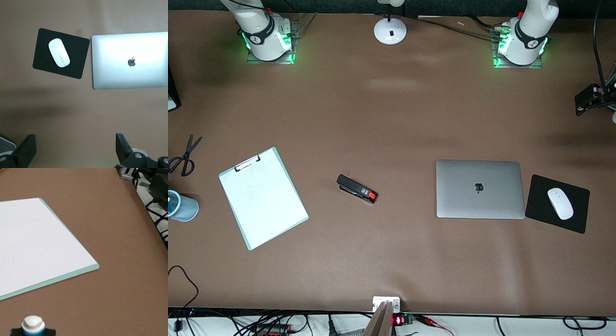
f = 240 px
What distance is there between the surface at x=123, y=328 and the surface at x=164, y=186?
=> ~508 millimetres
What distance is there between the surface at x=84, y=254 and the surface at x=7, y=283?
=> ~158 millimetres
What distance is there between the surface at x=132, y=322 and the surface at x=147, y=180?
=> ~618 millimetres
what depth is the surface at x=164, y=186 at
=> ~726 millimetres
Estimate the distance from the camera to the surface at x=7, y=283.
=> ~335 millimetres
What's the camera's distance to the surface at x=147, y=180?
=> ~859 millimetres
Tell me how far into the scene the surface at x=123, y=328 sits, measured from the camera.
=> ~352 millimetres
